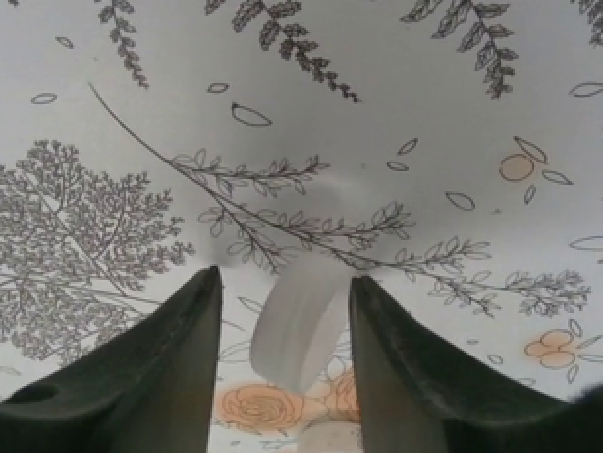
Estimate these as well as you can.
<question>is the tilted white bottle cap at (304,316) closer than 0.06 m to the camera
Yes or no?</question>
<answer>No.</answer>
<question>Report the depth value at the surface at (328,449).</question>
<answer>0.196 m.</answer>
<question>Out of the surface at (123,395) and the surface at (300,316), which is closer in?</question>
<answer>The surface at (123,395).</answer>
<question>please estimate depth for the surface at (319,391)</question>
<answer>0.191 m.</answer>
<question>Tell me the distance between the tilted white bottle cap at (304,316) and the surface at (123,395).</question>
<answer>0.079 m.</answer>
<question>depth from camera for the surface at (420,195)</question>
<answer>0.138 m.</answer>
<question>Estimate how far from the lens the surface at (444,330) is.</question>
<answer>0.168 m.</answer>
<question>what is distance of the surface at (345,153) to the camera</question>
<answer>0.130 m.</answer>
